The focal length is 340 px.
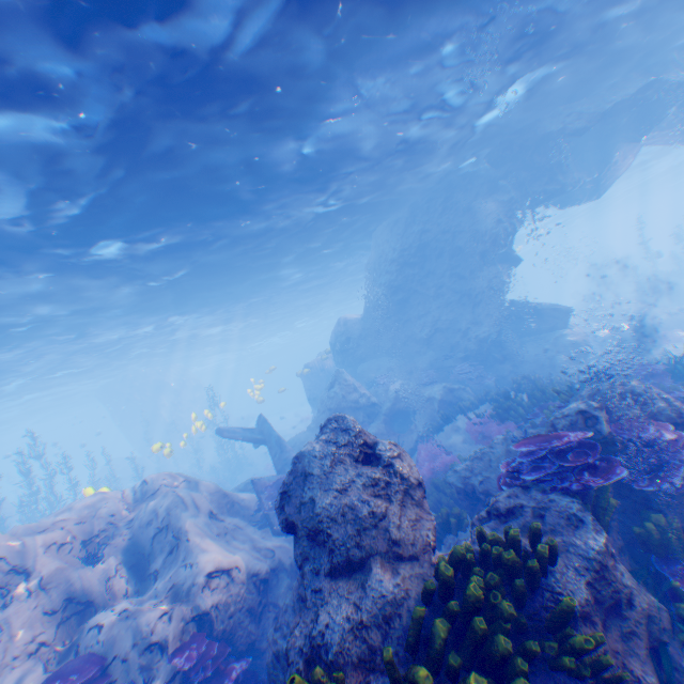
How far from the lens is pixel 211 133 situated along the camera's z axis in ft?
30.9

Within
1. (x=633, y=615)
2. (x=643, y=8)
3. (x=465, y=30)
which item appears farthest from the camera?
(x=643, y=8)

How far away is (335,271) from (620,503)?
83.3ft

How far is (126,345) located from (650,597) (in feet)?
107

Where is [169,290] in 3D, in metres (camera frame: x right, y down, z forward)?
(-9.95, -2.99, 19.72)

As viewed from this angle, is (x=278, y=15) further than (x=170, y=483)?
No

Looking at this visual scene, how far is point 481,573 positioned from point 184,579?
6869mm

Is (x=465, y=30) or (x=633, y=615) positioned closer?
(x=633, y=615)

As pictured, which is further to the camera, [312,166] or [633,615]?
[312,166]

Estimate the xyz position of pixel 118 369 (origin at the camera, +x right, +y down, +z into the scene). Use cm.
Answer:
(-2412, 294, 3684)

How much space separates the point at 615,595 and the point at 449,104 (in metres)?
13.8

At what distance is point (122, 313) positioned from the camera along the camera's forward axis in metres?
20.8

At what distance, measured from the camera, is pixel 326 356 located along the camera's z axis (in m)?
27.7

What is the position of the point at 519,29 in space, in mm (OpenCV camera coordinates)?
(5053, -8876, 9711)

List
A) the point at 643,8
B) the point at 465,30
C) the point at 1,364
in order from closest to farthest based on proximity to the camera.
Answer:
the point at 465,30
the point at 643,8
the point at 1,364

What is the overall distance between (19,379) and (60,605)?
1108 inches

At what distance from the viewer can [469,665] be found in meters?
3.47

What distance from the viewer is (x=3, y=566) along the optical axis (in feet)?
24.0

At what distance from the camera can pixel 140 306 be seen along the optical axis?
811 inches

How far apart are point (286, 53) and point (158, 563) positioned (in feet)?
41.5

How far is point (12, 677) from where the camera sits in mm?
6031

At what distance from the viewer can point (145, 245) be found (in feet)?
45.9

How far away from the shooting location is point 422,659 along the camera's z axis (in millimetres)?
3443
